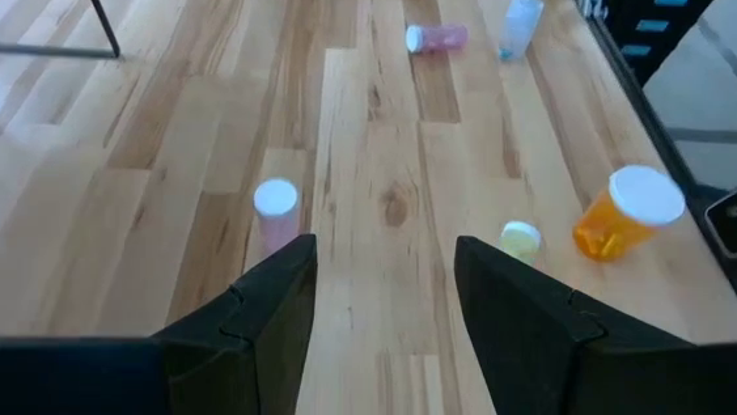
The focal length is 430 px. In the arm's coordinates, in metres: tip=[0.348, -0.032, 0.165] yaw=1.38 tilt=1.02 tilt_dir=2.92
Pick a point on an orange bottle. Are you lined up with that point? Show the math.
Orange bottle: pixel (626, 211)
Where the gripper would land if it went straight down: (355, 403)
Gap right in the image ~ 0.170 m
Gap up in the image ~ 0.101 m
Image right, in the arm's axes = (cos(yaw), sin(yaw)) = (cos(1.38), sin(1.38)) = (0.190, 0.982)
Image up, in the arm's axes = (-sin(yaw), cos(yaw)) = (-0.982, 0.190)
Move = gap right * image right + gap up * image up = 0.170 * (0.190, 0.982) + 0.101 * (-0.982, 0.190) = (-0.067, 0.186) m
Target = tip + move = (0.348, -0.032) + (-0.067, 0.186) = (0.281, 0.154) m
Length of the move = sqrt((-0.067)**2 + 0.186**2) = 0.198 m
Lined up (within 0.02 m)? 0.198 >= 0.02, so no
